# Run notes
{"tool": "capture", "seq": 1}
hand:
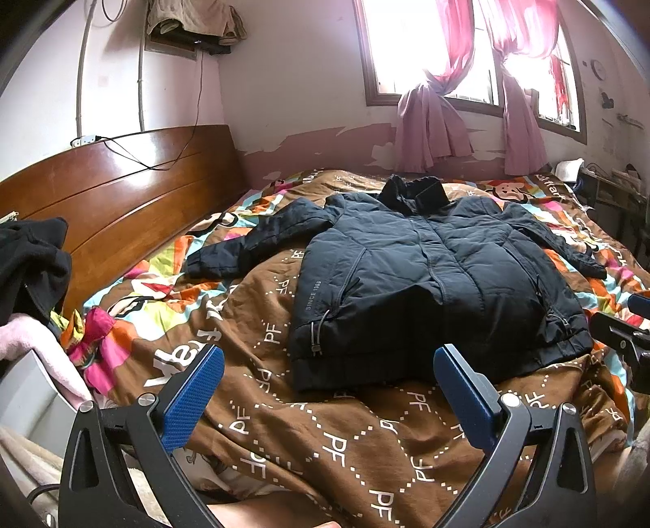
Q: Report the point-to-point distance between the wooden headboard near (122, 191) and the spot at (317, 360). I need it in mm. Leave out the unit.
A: 838
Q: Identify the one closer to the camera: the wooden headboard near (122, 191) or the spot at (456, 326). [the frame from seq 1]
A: spot at (456, 326)
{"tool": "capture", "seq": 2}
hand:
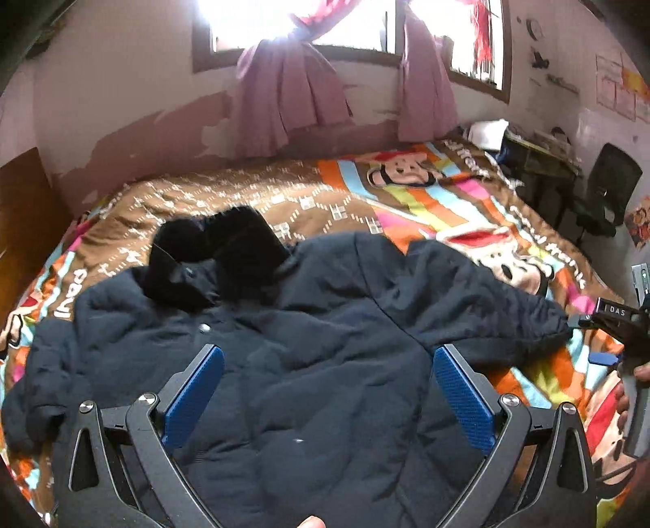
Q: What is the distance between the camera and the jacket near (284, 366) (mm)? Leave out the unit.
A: 261
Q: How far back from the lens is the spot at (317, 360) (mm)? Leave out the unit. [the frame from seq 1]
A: 286
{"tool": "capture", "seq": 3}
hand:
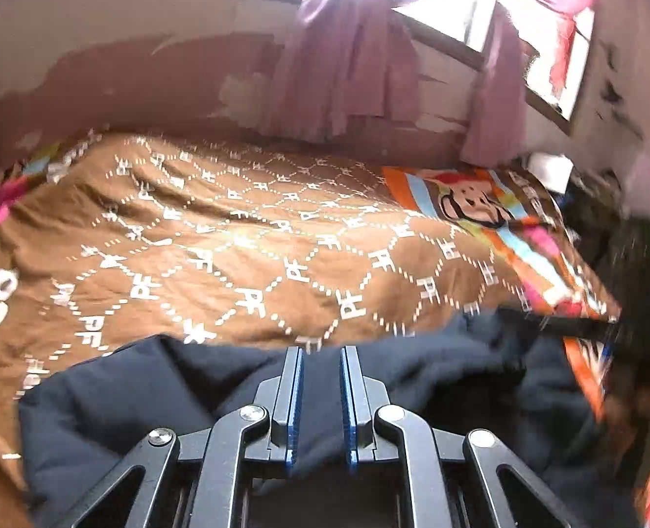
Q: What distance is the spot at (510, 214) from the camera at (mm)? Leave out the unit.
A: 883
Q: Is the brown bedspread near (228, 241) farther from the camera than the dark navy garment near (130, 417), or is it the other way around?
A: brown bedspread
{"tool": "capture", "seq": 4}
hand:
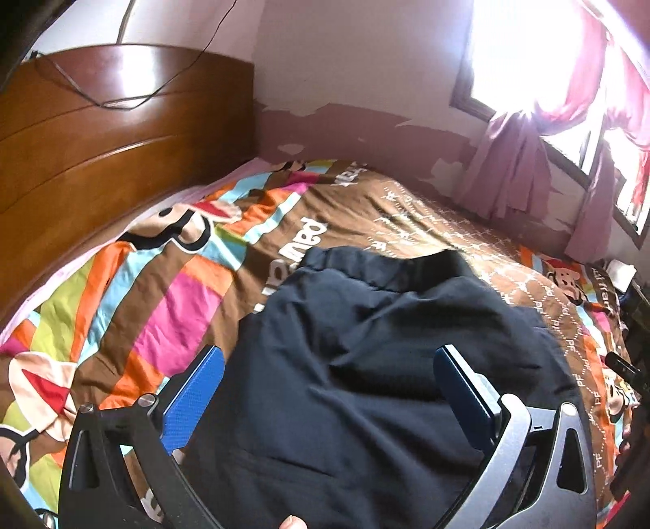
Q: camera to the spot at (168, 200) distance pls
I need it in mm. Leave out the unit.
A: 617
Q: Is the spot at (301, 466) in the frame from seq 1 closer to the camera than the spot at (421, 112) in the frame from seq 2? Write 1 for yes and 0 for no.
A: 1
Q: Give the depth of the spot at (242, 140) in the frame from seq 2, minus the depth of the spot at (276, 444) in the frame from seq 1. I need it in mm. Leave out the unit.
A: 602
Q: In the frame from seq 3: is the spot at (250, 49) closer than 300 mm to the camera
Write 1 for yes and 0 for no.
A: 0
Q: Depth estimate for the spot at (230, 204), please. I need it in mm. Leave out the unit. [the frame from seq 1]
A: 1297
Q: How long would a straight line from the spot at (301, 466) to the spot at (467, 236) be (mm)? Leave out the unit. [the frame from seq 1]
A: 554
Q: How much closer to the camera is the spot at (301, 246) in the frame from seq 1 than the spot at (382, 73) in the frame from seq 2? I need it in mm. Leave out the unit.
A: 264
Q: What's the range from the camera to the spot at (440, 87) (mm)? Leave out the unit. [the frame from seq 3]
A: 862
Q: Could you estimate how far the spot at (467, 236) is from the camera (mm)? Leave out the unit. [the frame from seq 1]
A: 515
